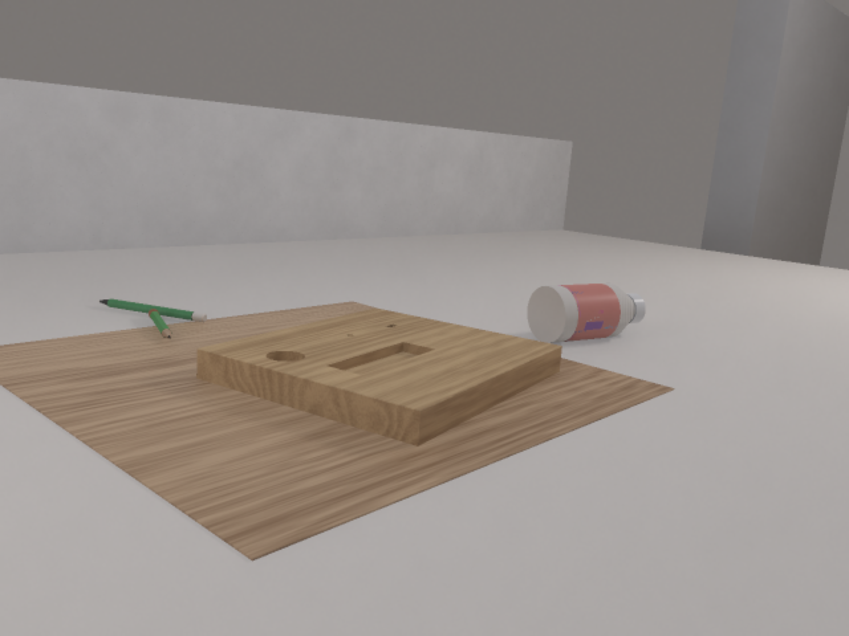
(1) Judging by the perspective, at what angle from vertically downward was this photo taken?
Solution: 78°
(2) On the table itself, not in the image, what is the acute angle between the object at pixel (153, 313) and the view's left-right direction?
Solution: 63°
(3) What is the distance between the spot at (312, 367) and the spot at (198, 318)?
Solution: 22.5 centimeters
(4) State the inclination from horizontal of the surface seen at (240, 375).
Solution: 90°
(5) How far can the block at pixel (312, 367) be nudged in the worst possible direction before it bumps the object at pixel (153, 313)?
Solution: 8.2 centimeters
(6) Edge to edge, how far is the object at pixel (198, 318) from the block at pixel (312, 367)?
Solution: 11.9 centimeters
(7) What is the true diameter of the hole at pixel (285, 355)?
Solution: 2.6 centimeters
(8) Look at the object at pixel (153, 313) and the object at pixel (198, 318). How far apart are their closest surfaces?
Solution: 0.6 centimeters
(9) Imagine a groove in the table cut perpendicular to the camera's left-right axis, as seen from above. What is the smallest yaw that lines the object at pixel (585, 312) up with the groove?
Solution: 57°
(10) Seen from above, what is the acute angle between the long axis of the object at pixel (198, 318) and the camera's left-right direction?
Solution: 20°
